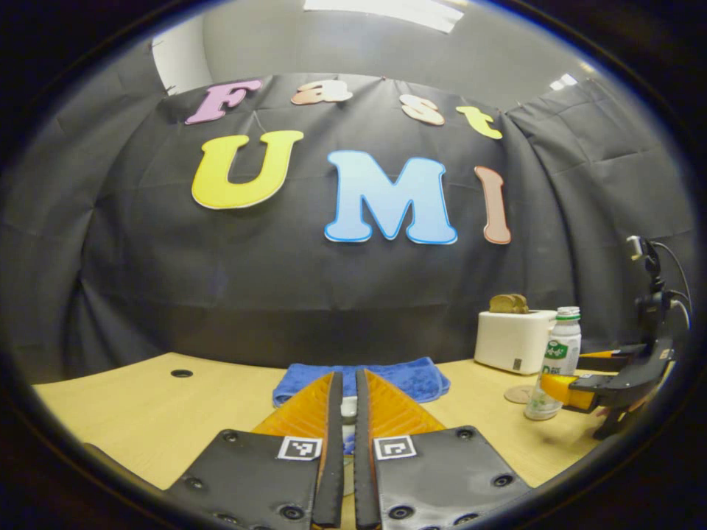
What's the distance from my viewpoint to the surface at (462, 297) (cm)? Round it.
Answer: 60 cm
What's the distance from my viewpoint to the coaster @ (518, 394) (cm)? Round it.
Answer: 30 cm
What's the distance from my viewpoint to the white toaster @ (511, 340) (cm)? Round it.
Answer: 44 cm
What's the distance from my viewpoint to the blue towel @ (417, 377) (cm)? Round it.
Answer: 43 cm
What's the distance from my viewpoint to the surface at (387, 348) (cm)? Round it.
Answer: 56 cm
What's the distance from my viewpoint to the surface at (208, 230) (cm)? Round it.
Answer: 57 cm
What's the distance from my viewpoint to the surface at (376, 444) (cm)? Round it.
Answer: 5 cm
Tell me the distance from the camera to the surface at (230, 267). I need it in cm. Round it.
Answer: 56 cm
